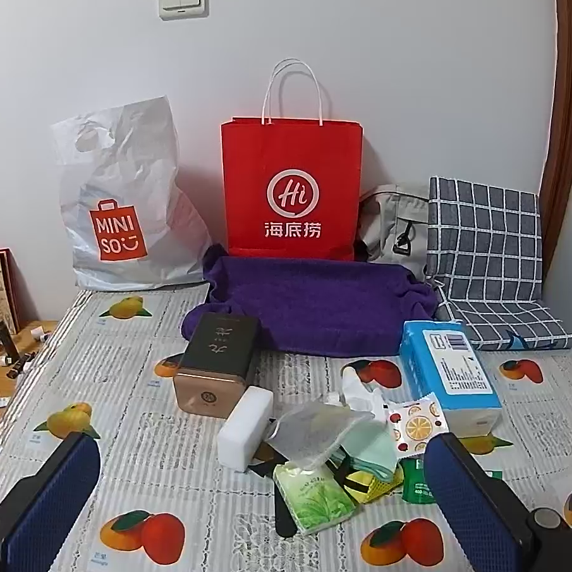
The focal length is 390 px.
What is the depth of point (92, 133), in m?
0.472
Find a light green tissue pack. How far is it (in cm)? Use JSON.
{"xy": [316, 500], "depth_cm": 32.3}
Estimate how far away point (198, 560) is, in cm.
29.9
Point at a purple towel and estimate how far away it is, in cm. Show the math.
Position in the image: (313, 306)
Edge pixels: (209, 293), (428, 318)
Size in the image = √((428 − 209)² + (318 − 293)²) = 220 px
True size ≈ 33.8 cm
Depth = focal length × true size ÷ size in the image = 390 × 33.8 ÷ 220 = 59.9 cm
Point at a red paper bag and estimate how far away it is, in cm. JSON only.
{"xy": [292, 175], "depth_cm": 59.6}
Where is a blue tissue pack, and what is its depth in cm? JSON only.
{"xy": [443, 366], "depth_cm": 42.3}
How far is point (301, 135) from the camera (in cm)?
55.9
